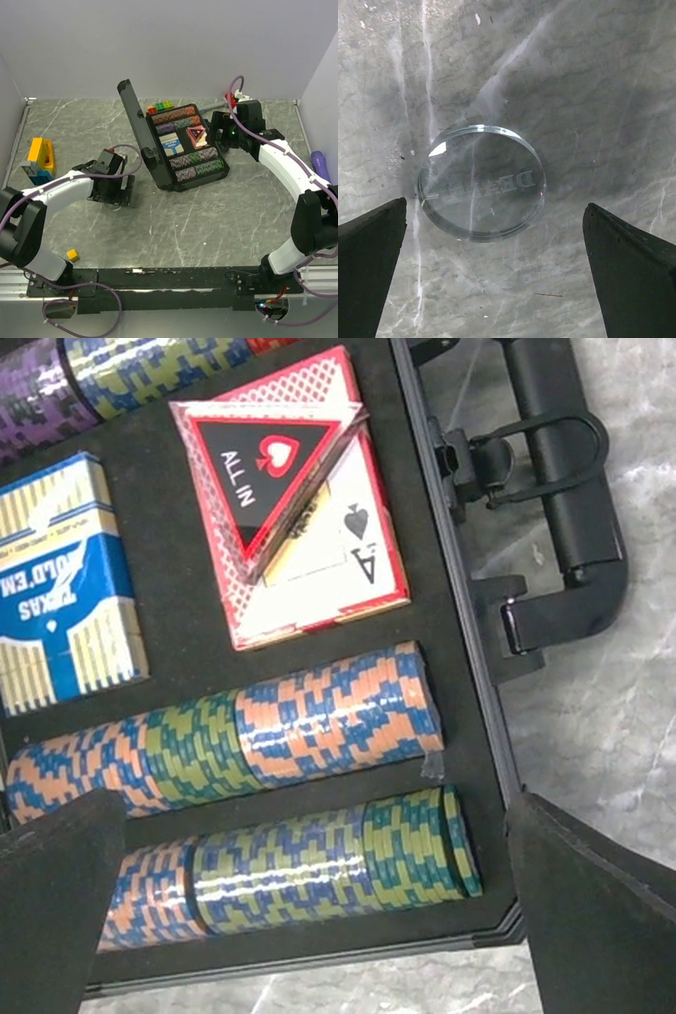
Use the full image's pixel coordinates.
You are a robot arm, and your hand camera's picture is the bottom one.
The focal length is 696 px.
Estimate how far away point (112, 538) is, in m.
0.270
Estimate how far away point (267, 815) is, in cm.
25.9
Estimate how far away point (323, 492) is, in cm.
23.9
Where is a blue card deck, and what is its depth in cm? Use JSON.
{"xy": [53, 581], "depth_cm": 27.3}
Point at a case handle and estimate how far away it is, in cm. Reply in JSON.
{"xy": [563, 450], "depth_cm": 25.1}
